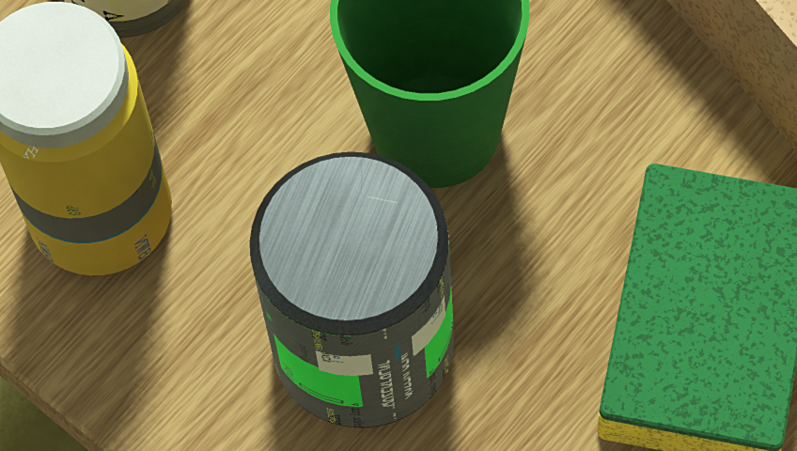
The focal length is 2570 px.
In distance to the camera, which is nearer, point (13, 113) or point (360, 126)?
point (13, 113)

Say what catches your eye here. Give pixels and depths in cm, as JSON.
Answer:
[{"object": "jar", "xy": [79, 140], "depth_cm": 95.4}]

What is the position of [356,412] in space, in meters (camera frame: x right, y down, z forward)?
(-0.017, 0.074, 1.015)

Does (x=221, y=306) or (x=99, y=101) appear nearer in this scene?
(x=99, y=101)

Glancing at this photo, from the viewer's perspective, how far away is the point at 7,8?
1120mm

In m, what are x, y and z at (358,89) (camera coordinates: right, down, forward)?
(-0.016, -0.053, 1.005)

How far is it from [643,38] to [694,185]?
0.091 meters

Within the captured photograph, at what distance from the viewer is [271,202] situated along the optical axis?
0.956 meters

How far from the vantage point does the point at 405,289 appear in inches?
37.00

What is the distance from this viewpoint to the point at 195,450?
1034 mm

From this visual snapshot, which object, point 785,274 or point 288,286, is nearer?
point 288,286

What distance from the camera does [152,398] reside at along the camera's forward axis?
1044 mm

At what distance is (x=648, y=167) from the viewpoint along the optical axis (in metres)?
1.044

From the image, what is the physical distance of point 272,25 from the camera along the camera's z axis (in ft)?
3.647

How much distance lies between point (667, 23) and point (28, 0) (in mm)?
278

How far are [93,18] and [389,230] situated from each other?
0.137m

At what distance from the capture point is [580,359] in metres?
1.044

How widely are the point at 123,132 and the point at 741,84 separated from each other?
27.8 centimetres
